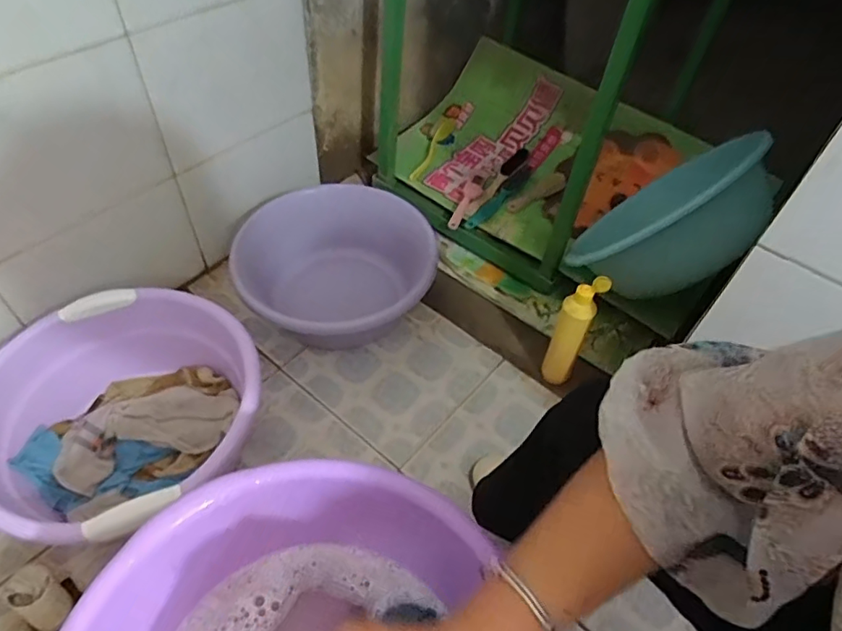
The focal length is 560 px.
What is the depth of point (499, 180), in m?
1.243
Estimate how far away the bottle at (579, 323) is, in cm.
93.0
